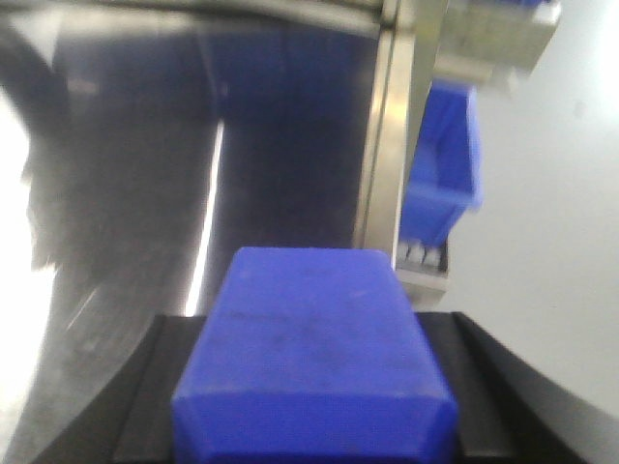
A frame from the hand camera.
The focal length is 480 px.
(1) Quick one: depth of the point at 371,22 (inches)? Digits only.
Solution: 20.0
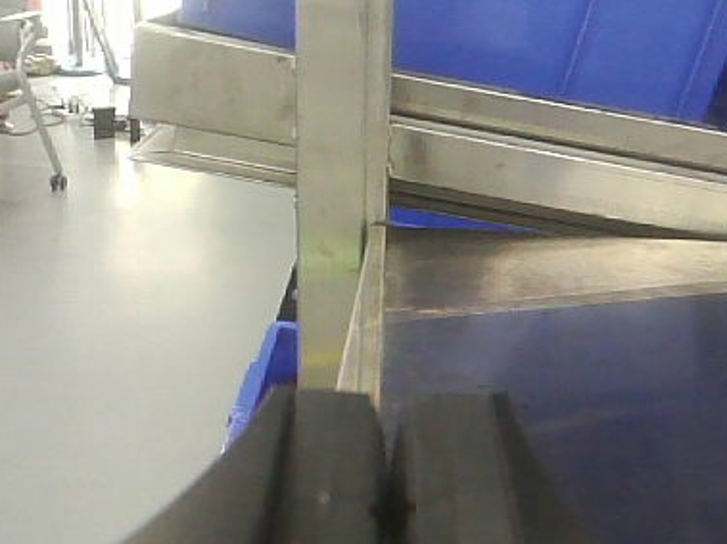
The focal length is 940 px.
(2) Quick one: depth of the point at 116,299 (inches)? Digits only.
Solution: 95.1
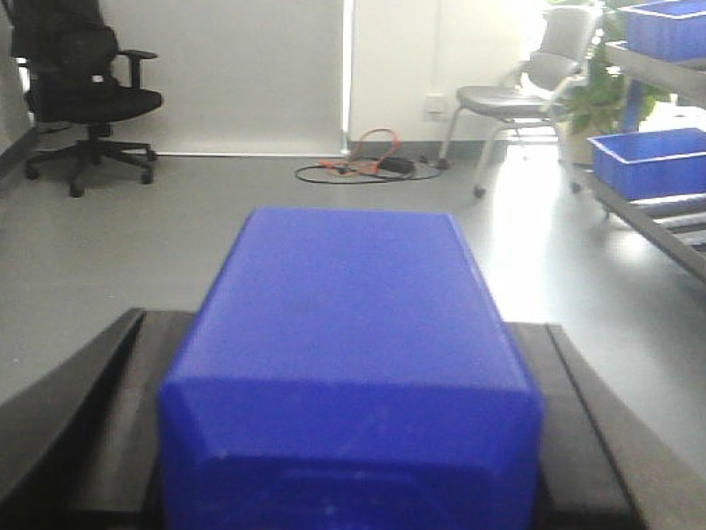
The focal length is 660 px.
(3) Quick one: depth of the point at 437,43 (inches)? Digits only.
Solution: 132.3
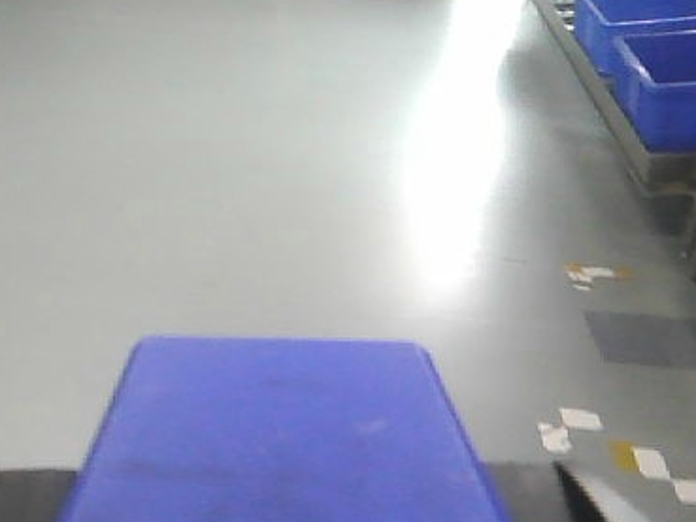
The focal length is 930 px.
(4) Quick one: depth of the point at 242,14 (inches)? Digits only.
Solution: 137.4
